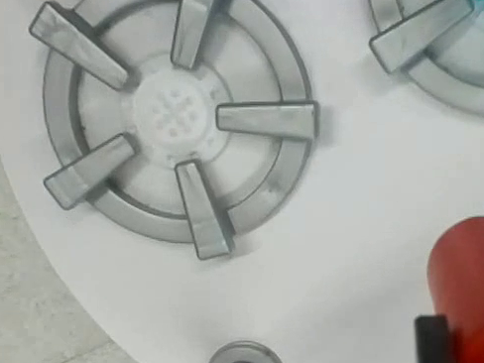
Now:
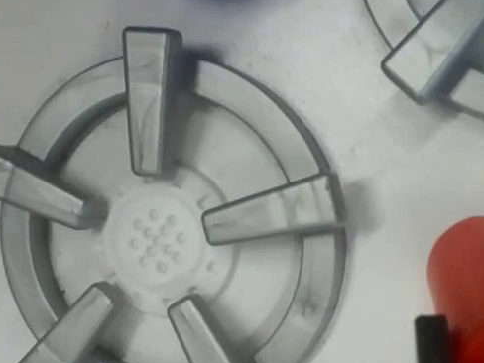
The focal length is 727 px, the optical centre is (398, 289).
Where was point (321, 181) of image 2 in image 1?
[310, 107]
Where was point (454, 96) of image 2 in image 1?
[410, 72]
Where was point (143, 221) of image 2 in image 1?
[166, 95]
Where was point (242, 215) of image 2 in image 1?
[247, 115]
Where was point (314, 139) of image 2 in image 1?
[305, 71]
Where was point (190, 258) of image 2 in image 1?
[197, 131]
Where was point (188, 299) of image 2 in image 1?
[192, 162]
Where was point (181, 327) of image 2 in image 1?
[183, 180]
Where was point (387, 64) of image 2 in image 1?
[373, 42]
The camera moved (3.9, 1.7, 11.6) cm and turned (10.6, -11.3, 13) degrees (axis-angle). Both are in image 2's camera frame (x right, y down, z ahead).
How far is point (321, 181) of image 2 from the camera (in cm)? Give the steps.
Same point in image 1: (310, 107)
Lens distortion: small
Without the rotation = (310, 107) rotated by (-10.6, 11.3, -13) degrees = (431, 253)
Disparity in x = 431 - 321 = 110 px
Pixels from centre = 431 - 398 = 33 px
Depth = (focal length × move right - pixels from centre × move ahead) / disparity = (727 × 3.9 - 33 × 11.6) / 110 = (2835.3 - 382.8) / 110 = 2452.5 / 110 = 22.3 cm
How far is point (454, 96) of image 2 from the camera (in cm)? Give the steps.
Same point in image 1: (410, 72)
Lens distortion: small
Without the rotation = (410, 72) rotated by (-10.6, 11.3, -13) degrees = (518, 196)
Disparity in y = 196 - 96 = 100 px
Pixels from centre = 196 - 289 = -93 px
Depth = (focal length × move down - pixels from centre × move ahead) / disparity = (727 × 1.7 - (-93) × 11.6) / 100 = (1235.9 - (-1078.8)) / 100 = 2314.7 / 100 = 23.1 cm
